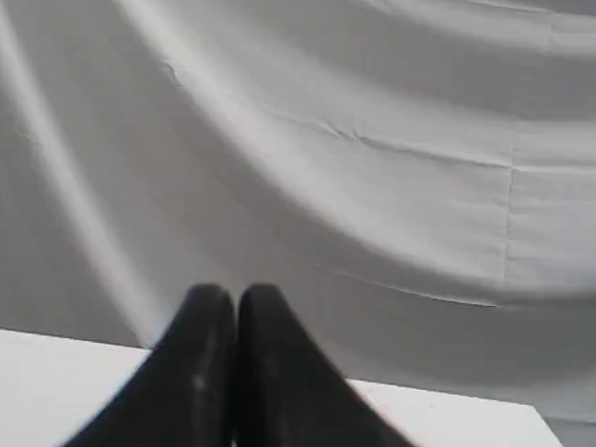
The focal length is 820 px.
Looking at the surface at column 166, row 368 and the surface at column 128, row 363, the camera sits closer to the surface at column 166, row 368.
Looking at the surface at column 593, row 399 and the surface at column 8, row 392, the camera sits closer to the surface at column 8, row 392.
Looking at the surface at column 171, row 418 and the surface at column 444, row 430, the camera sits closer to the surface at column 171, row 418.
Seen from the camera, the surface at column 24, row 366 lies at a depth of 23.0 inches.
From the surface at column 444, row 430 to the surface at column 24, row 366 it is 12.5 inches.
